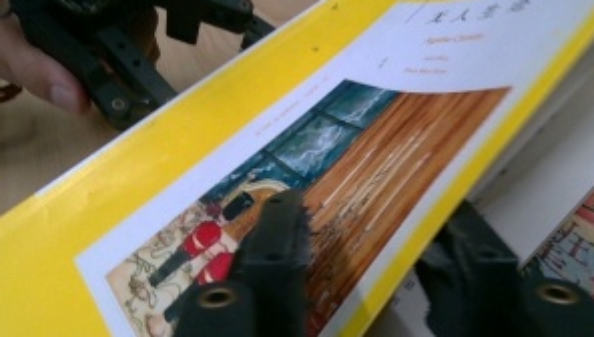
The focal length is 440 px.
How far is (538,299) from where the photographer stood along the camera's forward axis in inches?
2.47

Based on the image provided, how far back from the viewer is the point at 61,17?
8.05 inches

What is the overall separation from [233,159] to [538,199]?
0.344 feet

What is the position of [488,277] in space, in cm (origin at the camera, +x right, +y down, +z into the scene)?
(3.0, 1.7, 6.6)

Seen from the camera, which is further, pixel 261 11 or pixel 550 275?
pixel 261 11

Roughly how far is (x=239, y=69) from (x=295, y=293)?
149 mm

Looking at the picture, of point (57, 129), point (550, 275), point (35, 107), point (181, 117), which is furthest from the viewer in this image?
point (35, 107)

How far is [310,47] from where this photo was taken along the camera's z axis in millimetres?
200

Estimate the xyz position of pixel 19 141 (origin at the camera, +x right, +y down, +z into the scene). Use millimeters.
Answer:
(-202, -19, 333)

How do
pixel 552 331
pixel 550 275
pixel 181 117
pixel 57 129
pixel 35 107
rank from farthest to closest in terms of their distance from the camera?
pixel 35 107, pixel 57 129, pixel 181 117, pixel 550 275, pixel 552 331

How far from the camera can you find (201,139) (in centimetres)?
17.5

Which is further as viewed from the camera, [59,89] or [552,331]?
[59,89]

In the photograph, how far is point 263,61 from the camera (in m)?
0.202

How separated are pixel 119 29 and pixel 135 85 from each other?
0.029 m

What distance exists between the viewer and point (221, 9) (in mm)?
229

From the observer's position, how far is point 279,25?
0.354 meters

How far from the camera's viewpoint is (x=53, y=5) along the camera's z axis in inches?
7.92

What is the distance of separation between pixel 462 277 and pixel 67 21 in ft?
0.673

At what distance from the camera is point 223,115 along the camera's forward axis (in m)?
0.182

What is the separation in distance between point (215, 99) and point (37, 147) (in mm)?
199

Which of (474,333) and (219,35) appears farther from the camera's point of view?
(219,35)

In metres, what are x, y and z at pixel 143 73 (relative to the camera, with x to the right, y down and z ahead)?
(-0.068, -0.043, 0.203)

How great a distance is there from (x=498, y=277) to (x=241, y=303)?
40 millimetres
